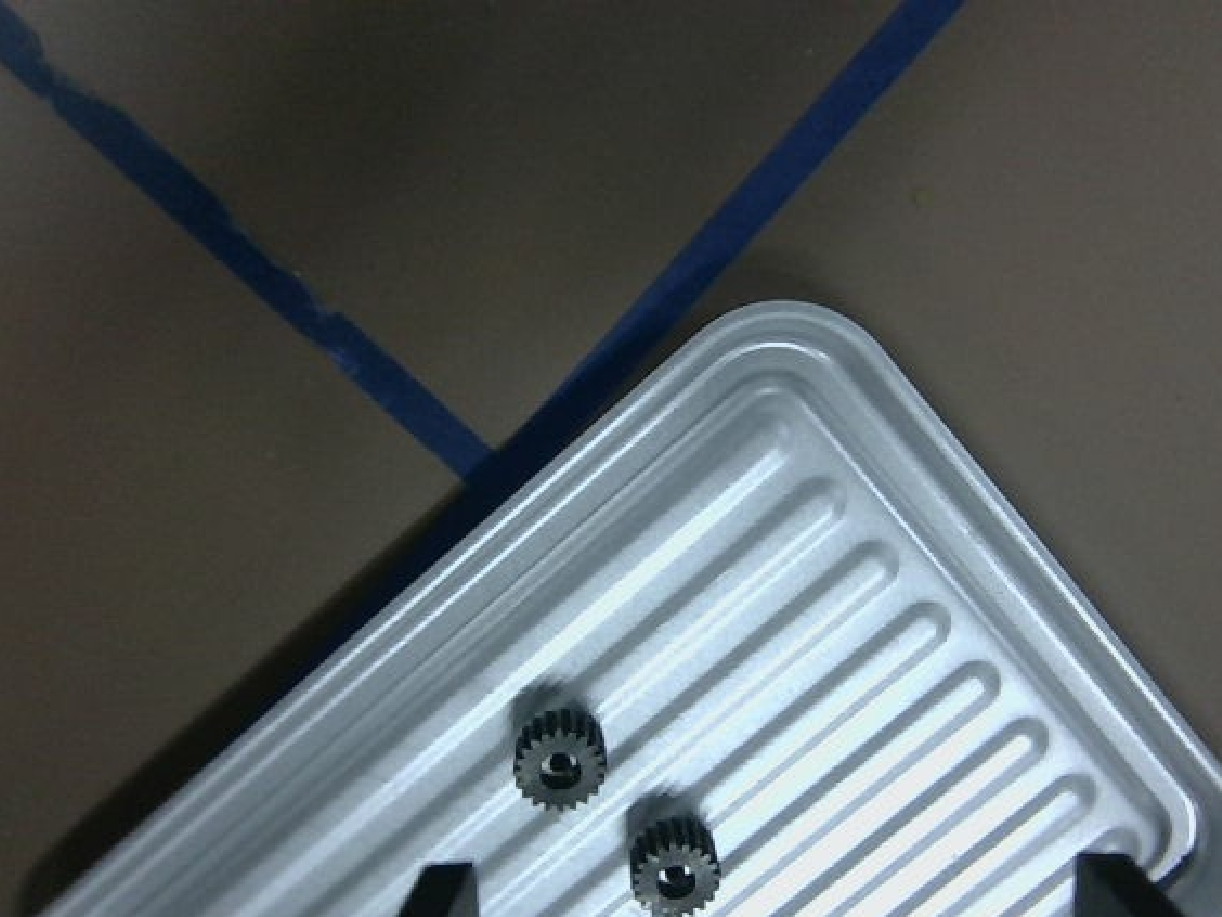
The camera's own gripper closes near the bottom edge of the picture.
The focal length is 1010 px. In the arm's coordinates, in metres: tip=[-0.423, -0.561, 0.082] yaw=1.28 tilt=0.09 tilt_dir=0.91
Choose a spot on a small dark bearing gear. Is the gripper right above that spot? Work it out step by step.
Small dark bearing gear: at (557, 757)
Spot straight below the gripper: (716, 714)
Gap right in the image ≈ -0.038 m
Gap up in the image ≈ -0.006 m
Image right, in the arm's axes = (cos(yaw), sin(yaw)) = (cos(1.28), sin(1.28)) = (0.287, 0.958)
Image up, in the arm's axes = (-sin(yaw), cos(yaw)) = (-0.958, 0.287)
Move = gap right × image right + gap up × image up = -0.038 × (0.287, 0.958) + (-0.006) × (-0.958, 0.287) = (-0.005, -0.038) m
New position = tip + move = (-0.423, -0.561) + (-0.005, -0.038) = (-0.428, -0.599) m
Distance to move = √((-0.005)² + (-0.038)²) = 0.038 m
Lined up (within 0.02 m)? 0.038 ≥ 0.02, so no
